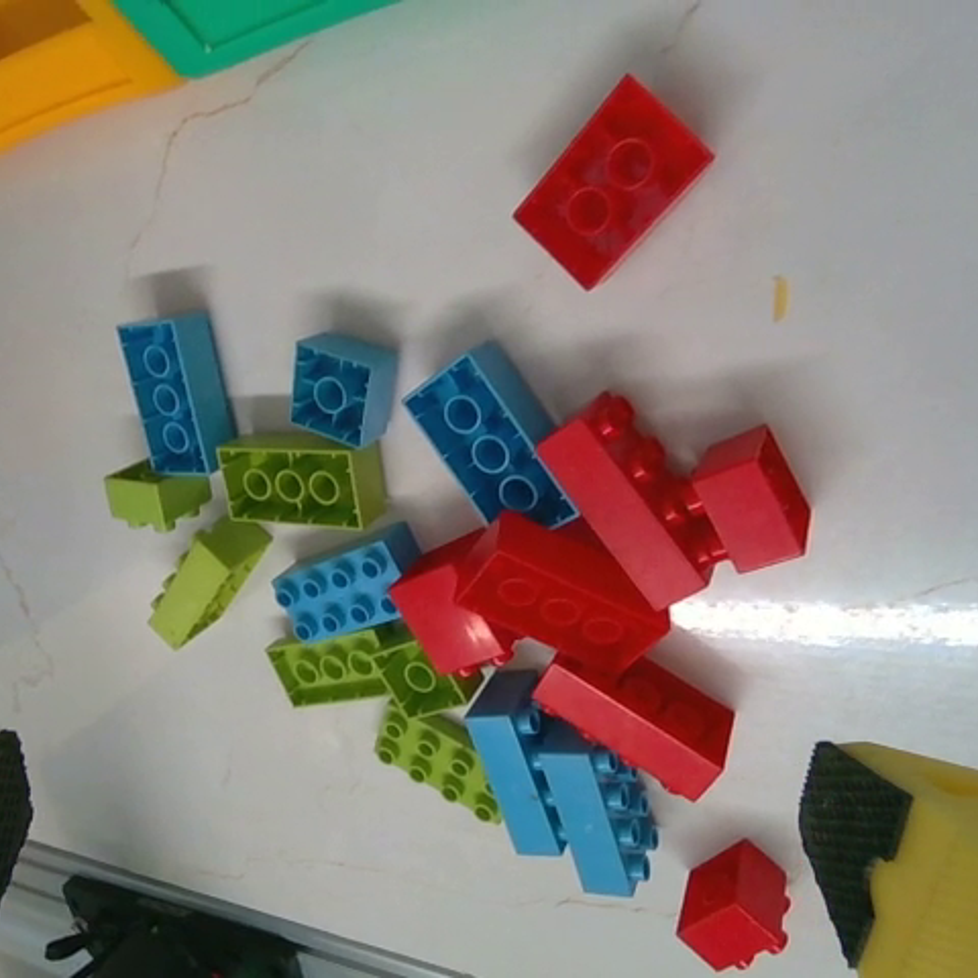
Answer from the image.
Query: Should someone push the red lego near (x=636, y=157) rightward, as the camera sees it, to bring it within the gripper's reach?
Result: No.
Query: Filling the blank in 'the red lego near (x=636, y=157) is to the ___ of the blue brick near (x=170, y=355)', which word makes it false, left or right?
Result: Left.
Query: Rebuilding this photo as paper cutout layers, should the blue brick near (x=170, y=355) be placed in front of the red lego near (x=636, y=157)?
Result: No.
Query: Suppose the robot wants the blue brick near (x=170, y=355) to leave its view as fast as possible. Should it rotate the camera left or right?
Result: Right.
